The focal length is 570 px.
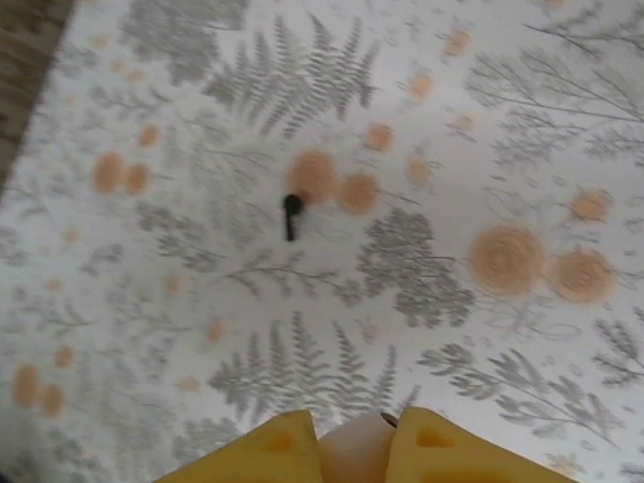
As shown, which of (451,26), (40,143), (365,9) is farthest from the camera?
(40,143)

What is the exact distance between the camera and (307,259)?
1.274 feet

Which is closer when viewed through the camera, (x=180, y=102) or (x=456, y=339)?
(x=456, y=339)

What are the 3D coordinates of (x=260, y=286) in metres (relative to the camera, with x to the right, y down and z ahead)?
(-0.043, 0.032, 0.405)

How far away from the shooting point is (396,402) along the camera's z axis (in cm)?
33.9

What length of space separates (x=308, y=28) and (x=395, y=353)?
247 millimetres

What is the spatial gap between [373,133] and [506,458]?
32.2 cm

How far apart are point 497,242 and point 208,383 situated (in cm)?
22.6

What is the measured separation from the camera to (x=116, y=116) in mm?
522

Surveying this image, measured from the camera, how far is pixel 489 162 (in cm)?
33.4

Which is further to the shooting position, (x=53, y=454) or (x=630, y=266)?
(x=53, y=454)

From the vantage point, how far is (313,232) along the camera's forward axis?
390 millimetres

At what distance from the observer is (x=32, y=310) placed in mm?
533

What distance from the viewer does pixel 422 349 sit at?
0.336m

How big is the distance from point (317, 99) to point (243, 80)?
3.00 inches

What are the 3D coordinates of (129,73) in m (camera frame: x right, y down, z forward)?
(-0.176, -0.154, 0.523)

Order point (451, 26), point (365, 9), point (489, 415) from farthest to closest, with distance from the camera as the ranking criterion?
1. point (365, 9)
2. point (451, 26)
3. point (489, 415)

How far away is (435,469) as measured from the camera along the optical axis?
0.236 ft

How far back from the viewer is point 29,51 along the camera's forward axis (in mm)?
640

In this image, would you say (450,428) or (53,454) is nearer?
(450,428)

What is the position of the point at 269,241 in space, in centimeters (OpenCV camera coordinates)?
(-3.7, 0.0, 40.7)

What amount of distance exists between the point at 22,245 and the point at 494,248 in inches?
17.87

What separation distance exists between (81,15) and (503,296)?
0.509 meters
